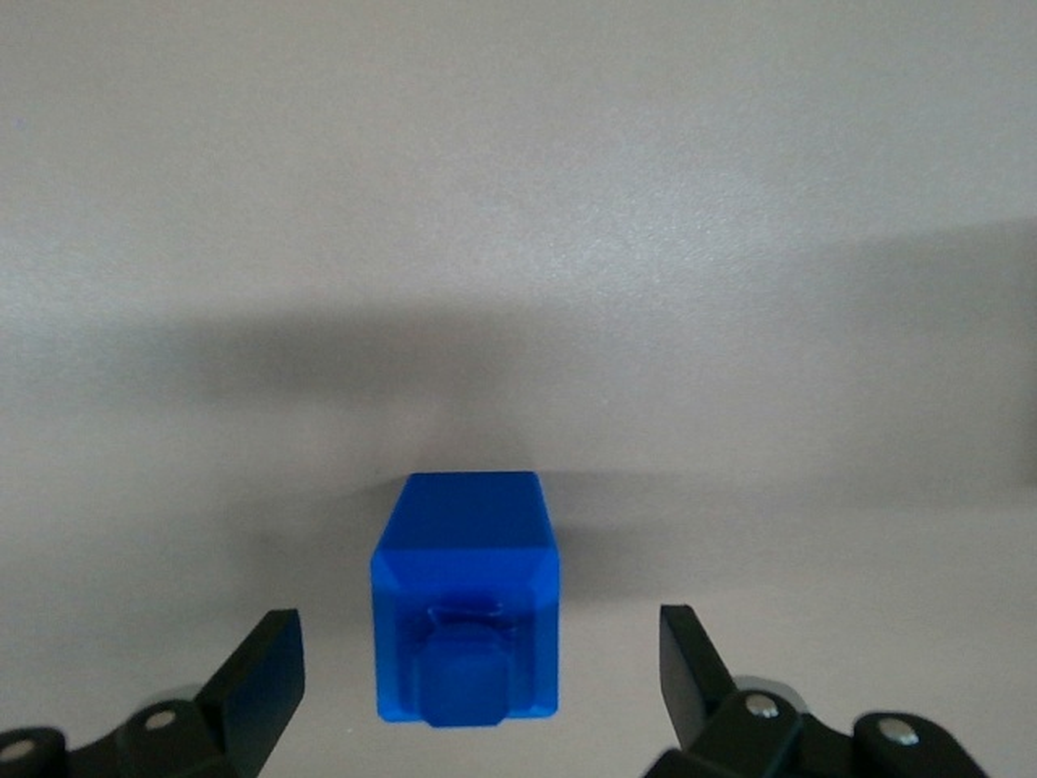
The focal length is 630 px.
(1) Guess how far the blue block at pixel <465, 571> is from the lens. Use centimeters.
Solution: 15.0 cm.
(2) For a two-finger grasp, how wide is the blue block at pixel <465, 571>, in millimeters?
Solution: 45 mm.
